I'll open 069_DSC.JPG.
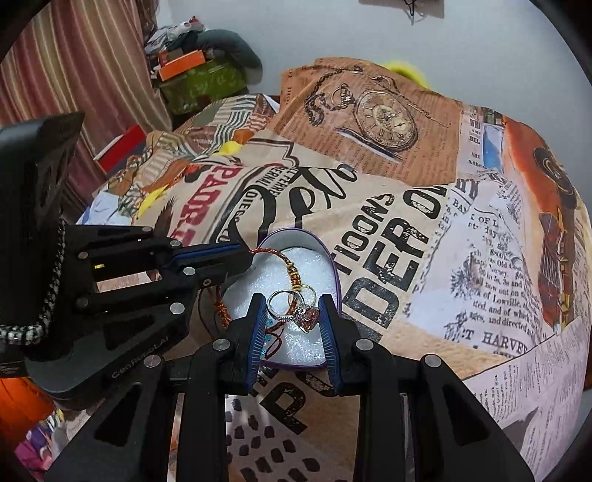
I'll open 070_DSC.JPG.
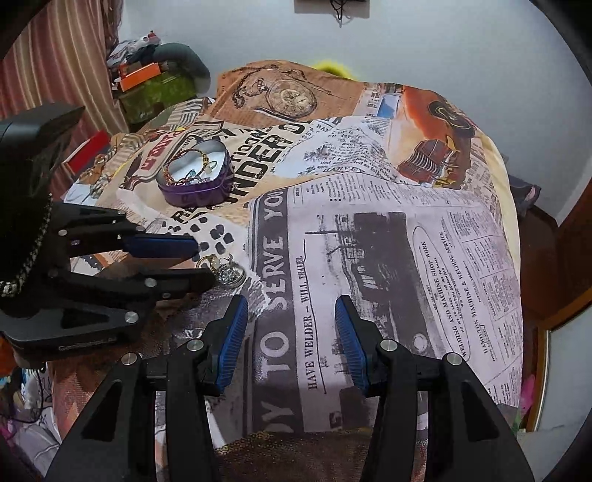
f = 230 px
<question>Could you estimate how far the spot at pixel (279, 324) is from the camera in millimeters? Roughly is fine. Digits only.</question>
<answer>131</answer>
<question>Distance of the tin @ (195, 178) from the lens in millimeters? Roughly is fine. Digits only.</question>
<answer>254</answer>
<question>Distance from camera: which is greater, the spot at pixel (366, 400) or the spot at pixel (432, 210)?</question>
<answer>spot at pixel (432, 210)</answer>
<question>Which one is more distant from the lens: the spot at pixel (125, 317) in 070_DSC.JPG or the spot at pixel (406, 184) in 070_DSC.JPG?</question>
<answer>spot at pixel (406, 184) in 070_DSC.JPG</answer>
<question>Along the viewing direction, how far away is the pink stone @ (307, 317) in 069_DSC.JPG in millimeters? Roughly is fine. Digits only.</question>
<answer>138</answer>
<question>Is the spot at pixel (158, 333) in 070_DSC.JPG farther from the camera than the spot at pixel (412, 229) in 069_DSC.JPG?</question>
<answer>No.</answer>
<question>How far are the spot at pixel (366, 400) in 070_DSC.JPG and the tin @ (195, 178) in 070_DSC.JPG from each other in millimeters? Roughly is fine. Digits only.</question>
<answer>276</answer>
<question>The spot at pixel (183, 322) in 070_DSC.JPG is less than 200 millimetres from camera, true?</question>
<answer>Yes.</answer>
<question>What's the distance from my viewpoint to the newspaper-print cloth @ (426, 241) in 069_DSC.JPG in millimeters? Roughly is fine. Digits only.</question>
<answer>176</answer>
